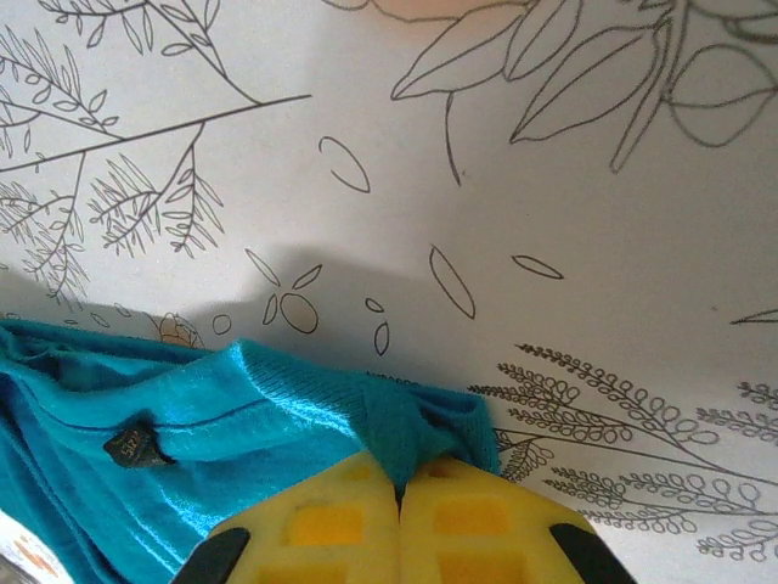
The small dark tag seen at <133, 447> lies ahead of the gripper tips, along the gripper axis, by 24 mm.
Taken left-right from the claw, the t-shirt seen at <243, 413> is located 34 mm left.
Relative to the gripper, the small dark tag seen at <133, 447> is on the left.
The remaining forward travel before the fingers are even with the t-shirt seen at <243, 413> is 15 mm.
